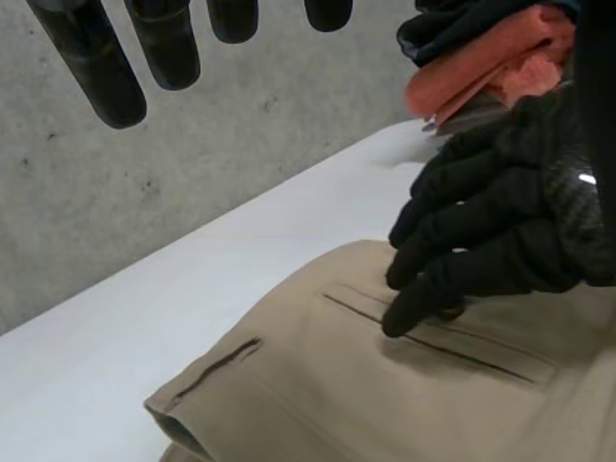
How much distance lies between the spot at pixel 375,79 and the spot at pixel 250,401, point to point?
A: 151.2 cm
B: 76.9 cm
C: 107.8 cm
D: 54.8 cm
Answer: B
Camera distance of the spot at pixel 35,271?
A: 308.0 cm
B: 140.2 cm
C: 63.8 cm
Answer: C
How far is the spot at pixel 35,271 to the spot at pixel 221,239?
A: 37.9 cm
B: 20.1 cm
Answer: B
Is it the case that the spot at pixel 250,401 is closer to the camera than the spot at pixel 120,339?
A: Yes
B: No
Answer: A
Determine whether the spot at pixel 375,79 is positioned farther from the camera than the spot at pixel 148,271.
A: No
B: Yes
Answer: B
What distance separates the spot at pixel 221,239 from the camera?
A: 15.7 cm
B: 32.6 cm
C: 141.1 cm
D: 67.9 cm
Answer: D
